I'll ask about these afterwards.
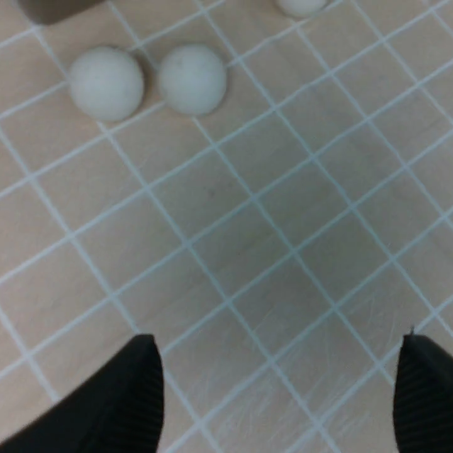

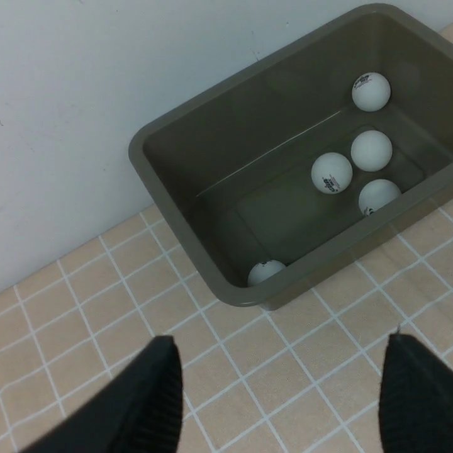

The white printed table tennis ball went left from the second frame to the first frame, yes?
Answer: Yes.
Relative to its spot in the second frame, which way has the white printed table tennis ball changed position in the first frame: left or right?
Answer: Left.
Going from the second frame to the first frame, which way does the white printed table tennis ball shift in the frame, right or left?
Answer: Left.
